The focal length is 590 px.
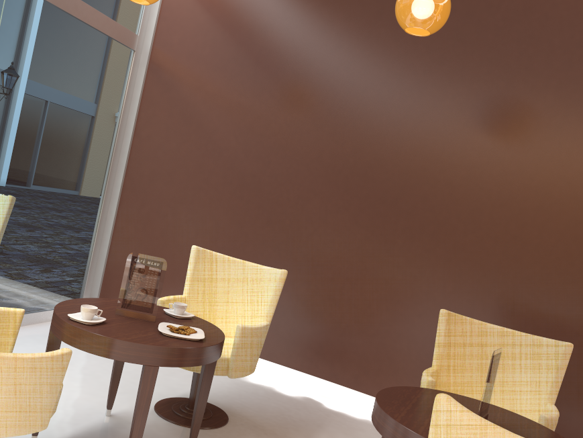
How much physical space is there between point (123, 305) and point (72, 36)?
2.58 meters

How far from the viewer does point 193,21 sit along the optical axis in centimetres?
540

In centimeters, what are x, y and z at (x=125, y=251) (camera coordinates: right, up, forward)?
(-154, -30, 551)

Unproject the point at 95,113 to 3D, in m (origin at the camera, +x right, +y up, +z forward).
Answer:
(-1.69, 0.91, 5.10)

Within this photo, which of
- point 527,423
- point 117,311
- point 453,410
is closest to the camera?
point 453,410

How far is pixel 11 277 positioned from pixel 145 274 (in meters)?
2.05

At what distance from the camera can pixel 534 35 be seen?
171 inches

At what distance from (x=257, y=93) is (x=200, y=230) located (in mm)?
1302

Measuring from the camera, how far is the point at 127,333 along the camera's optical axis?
109 inches

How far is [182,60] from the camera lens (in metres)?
5.42

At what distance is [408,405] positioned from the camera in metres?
2.63

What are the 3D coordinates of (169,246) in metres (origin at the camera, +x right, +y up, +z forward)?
(-1.11, -0.25, 5.38)

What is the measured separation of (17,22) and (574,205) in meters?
4.06

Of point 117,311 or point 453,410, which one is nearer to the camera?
point 453,410

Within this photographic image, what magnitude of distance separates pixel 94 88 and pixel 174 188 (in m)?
1.09

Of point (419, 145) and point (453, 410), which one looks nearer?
point (453, 410)

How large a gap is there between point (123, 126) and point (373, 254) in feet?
8.53

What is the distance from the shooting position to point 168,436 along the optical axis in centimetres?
335

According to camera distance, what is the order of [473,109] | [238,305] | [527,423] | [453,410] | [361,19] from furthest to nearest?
1. [361,19]
2. [473,109]
3. [238,305]
4. [527,423]
5. [453,410]

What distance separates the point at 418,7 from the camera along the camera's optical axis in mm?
3138

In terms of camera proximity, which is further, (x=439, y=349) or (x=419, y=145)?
(x=419, y=145)

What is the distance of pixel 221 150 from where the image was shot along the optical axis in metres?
5.26

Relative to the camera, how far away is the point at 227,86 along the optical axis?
208 inches
